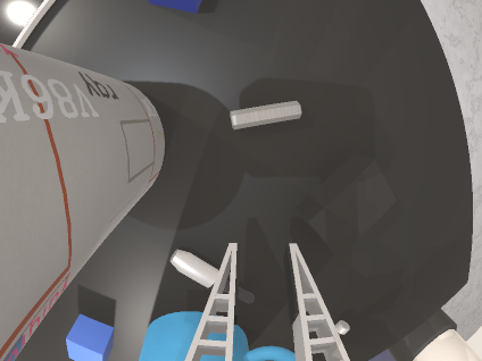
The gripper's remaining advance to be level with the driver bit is 0.044 meters.
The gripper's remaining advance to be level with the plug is 0.009 meters.
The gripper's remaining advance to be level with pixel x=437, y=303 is 0.011 meters.
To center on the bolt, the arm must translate right.
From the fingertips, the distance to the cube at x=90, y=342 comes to 0.144 meters.
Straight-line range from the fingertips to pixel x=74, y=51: 0.140 meters.
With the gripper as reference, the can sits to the left.
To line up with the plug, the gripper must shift left.
